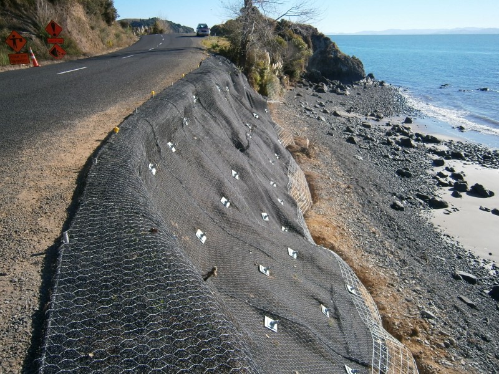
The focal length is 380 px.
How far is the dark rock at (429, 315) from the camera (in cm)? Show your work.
Edge pixels: (420, 313), (435, 316)
True size ~ 29.0 cm
Size in the image = sqrt((435 - 420)**2 + (316 - 313)**2) = 15 px
Distance from the camera = focal length * true size / size in the image = 380 * 29.0 / 15 = 734.7 cm
